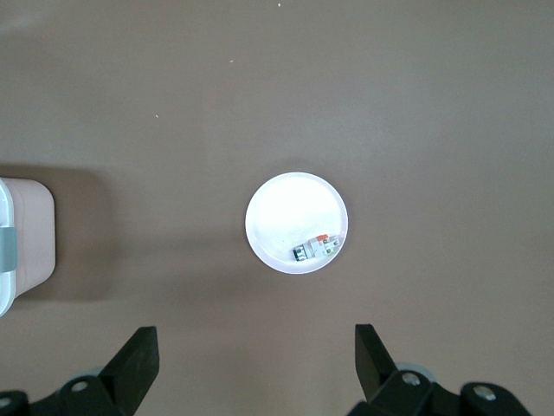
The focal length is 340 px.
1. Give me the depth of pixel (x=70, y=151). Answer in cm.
It's about 62.0 cm away.
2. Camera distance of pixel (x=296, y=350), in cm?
Its depth is about 64.6 cm.
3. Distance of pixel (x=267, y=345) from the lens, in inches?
Approximately 25.5 in.
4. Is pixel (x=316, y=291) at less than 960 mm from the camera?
Yes
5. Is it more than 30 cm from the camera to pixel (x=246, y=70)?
Yes
